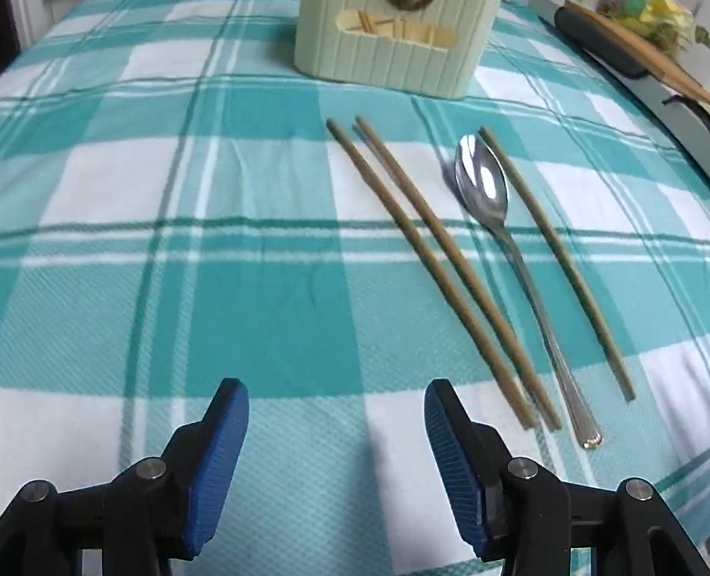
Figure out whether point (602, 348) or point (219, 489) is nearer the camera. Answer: point (219, 489)
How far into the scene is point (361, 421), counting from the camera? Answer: 156 millimeters
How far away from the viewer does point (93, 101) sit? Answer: 255 millimeters
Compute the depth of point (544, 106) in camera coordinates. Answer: 370 millimeters
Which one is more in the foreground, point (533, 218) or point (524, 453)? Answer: point (524, 453)
